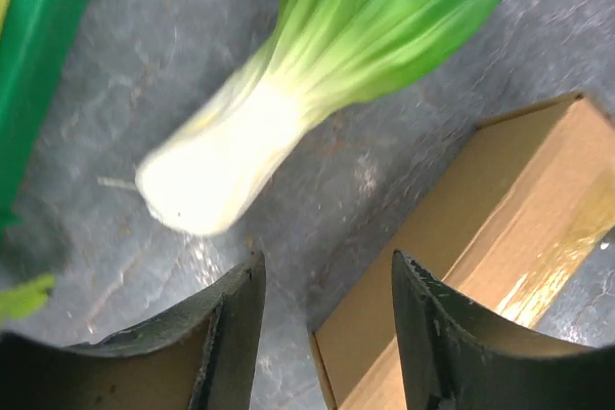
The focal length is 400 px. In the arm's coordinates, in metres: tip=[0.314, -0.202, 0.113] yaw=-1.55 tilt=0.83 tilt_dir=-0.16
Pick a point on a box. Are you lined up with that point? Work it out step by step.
Box: pixel (546, 176)
Spot straight below the gripper: (298, 233)
Gap right in the picture ≈ 0.099 m
Gap up in the picture ≈ 0.032 m
Picture right, in the arm's axes = (cos(yaw), sin(yaw)) = (cos(-1.55), sin(-1.55)) = (0.021, -1.000)
Picture up, in the arm's axes = (-sin(yaw), cos(yaw)) = (1.000, 0.021)
Move = gap right × picture right + gap up × picture up = 0.099 × (0.021, -1.000) + 0.032 × (1.000, 0.021) = (0.034, -0.098) m
New position = tip + move = (0.314, -0.202) + (0.034, -0.098) = (0.348, -0.300) m
Distance to move = √(0.034² + (-0.098)²) = 0.104 m
Lined up (within 0.02 m)? 0.104 ≥ 0.02, so no
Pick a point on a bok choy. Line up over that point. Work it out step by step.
Bok choy: pixel (362, 30)
Spot straight below the gripper: (298, 233)
Gap right in the picture ≈ 0.024 m
Gap up in the picture ≈ 0.100 m
Picture right, in the arm's axes = (cos(yaw), sin(yaw)) = (cos(-1.55), sin(-1.55)) = (0.021, -1.000)
Picture up, in the arm's axes = (-sin(yaw), cos(yaw)) = (1.000, 0.021)
Move = gap right × picture right + gap up × picture up = 0.024 × (0.021, -1.000) + 0.100 × (1.000, 0.021) = (0.101, -0.022) m
New position = tip + move = (0.314, -0.202) + (0.101, -0.022) = (0.415, -0.224) m
Distance to move = √(0.101² + (-0.022)²) = 0.103 m
Already lined up (within 0.02 m)? 0.103 ≥ 0.02, so no
